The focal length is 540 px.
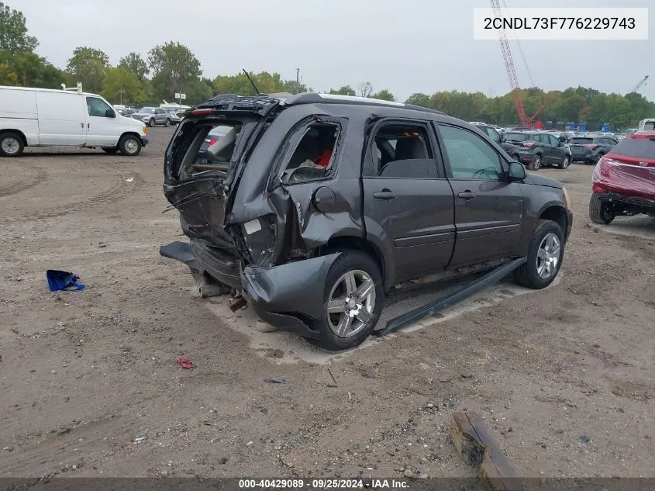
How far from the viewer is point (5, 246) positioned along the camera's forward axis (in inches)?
274

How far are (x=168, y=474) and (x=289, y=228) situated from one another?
1.69m

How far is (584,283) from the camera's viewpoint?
634cm

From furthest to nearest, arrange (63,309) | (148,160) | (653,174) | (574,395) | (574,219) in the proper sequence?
1. (148,160)
2. (574,219)
3. (653,174)
4. (63,309)
5. (574,395)

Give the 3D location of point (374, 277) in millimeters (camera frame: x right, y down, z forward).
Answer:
(364, 249, 4262)

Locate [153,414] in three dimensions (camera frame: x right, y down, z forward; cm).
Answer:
(-107, 104, 335)

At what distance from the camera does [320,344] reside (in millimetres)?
4094

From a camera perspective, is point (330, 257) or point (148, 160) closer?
point (330, 257)

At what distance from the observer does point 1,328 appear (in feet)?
14.7

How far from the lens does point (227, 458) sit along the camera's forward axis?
295cm

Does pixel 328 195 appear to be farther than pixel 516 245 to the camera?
No

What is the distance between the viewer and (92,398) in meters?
3.52

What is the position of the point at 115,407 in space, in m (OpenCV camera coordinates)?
(-1.33, 1.02, 3.42)

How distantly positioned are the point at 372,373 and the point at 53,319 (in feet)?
9.17

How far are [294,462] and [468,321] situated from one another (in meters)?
2.58

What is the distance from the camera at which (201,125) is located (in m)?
4.61

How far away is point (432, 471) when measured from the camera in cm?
288

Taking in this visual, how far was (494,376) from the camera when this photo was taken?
3.95 metres

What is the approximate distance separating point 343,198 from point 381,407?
4.84 feet

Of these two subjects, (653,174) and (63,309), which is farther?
(653,174)

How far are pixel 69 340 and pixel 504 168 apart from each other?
168 inches

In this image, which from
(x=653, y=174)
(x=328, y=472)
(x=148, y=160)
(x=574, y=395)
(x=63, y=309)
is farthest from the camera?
(x=148, y=160)

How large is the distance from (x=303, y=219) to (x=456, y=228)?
68.8 inches
